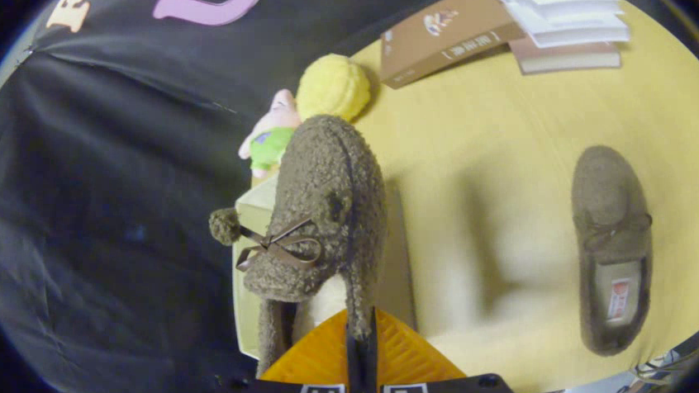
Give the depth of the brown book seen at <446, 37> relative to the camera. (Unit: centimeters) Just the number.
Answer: 35
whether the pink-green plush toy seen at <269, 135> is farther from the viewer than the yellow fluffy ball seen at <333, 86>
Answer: yes
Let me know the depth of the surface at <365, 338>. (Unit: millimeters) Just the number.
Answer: 104
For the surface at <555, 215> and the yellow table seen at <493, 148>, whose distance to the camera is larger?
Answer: yellow table seen at <493, 148>
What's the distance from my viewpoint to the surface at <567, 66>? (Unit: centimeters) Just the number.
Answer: 25
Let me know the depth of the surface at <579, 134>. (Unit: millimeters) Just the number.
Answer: 243
